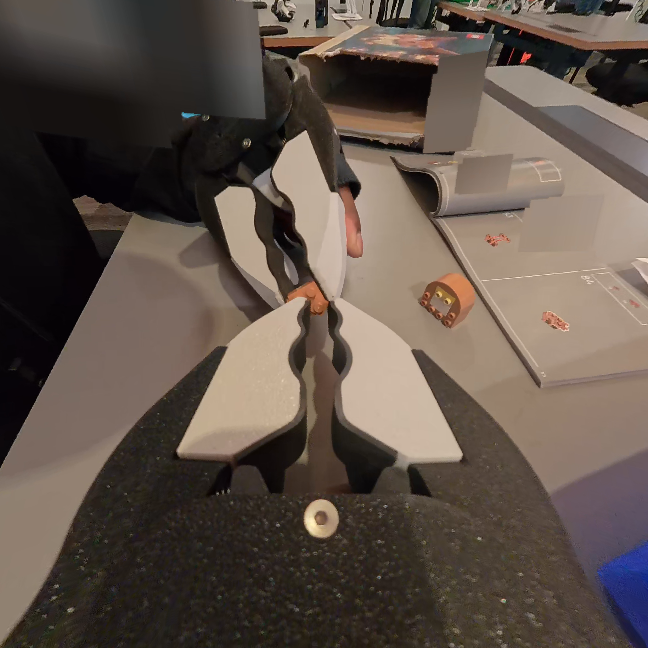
Depth comparison of pixel x=437, y=404 and pixel x=32, y=343: the farther is pixel x=32, y=343.
From the lens, pixel x=289, y=36 is about 136.2cm away.
In this photo, of pixel x=612, y=490 and pixel x=363, y=449, the one closer to the camera is pixel x=363, y=449.
The camera depth at pixel x=426, y=504 is 5.2cm.
Pixel x=595, y=140 is at a depth of 42.1cm.
